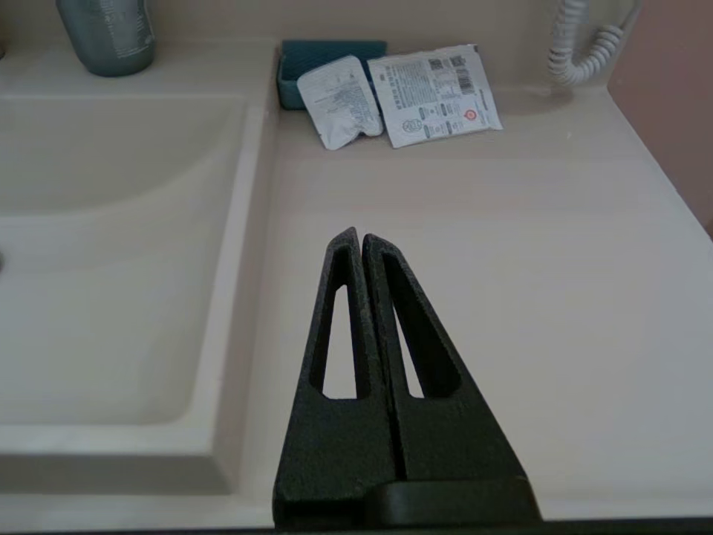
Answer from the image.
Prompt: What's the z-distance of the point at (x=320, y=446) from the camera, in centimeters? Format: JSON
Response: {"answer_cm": 7.2}

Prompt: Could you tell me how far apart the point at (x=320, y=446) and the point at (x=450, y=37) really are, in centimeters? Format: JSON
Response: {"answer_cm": 52.1}

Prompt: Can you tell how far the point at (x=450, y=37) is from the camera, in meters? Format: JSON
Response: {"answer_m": 0.506}

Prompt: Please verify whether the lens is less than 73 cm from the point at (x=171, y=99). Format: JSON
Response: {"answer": true}

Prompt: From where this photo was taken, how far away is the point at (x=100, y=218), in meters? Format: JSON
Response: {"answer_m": 0.470}

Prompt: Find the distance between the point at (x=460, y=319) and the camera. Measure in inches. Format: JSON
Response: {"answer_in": 13.8}

